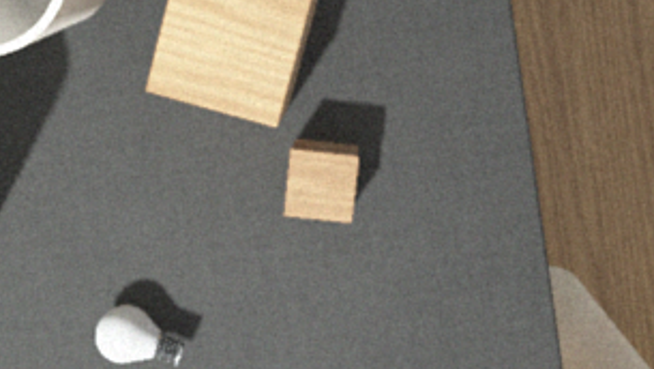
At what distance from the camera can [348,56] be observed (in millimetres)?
448

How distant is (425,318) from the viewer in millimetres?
475

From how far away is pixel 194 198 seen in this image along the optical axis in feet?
1.53

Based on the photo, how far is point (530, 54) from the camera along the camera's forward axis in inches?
45.43

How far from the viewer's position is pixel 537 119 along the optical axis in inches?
46.11

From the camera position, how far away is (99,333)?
45.7 centimetres

